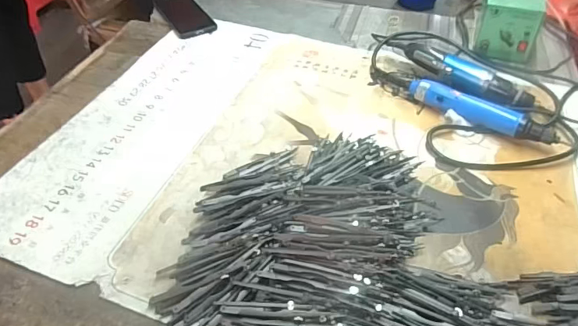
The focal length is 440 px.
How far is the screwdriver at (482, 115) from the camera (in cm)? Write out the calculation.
Opposite edges: (407, 87), (558, 141)
Physical size across the line of sight: about 23.4 cm
Apparent size = sqrt((558 - 407)^2 + (141 - 87)^2) = 160 px
Depth = focal length * physical size / apparent size = 440 * 23.4 / 160 = 64.3 cm
